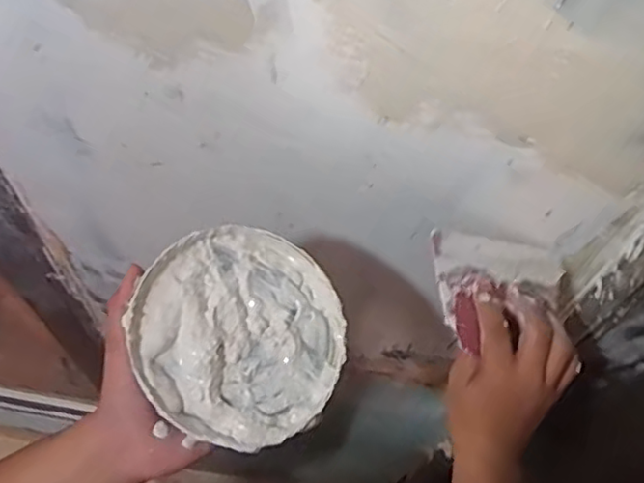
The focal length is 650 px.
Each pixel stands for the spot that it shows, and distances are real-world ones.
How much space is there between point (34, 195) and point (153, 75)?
0.851ft

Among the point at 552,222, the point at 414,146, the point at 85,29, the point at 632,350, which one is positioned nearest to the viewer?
the point at 85,29

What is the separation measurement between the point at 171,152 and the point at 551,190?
0.311 meters

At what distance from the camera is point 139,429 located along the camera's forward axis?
1.408 feet

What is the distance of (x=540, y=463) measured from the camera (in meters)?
0.904

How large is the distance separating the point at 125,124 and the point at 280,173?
0.433 feet

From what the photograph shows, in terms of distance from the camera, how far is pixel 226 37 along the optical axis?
42.6 centimetres

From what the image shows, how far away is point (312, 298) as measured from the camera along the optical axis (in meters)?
0.493

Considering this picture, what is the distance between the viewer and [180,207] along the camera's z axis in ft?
2.023

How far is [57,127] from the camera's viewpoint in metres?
0.544

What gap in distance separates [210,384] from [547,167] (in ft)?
0.954

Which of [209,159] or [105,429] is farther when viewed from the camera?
[209,159]

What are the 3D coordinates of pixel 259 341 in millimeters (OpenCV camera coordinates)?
(-45, 72, 469)

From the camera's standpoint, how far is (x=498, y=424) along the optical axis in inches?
20.22

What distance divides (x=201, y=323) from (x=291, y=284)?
0.076 meters

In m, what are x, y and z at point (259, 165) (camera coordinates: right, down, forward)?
(-0.052, -0.063, 0.541)

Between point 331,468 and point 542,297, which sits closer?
point 542,297

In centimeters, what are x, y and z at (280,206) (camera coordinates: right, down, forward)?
(-3.8, -3.3, 60.1)

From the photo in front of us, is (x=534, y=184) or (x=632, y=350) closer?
(x=534, y=184)

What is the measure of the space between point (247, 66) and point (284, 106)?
4.4 cm

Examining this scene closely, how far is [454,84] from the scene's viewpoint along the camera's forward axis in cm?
42.9

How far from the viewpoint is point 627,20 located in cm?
36.7

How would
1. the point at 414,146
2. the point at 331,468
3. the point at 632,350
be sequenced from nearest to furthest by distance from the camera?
the point at 414,146, the point at 632,350, the point at 331,468
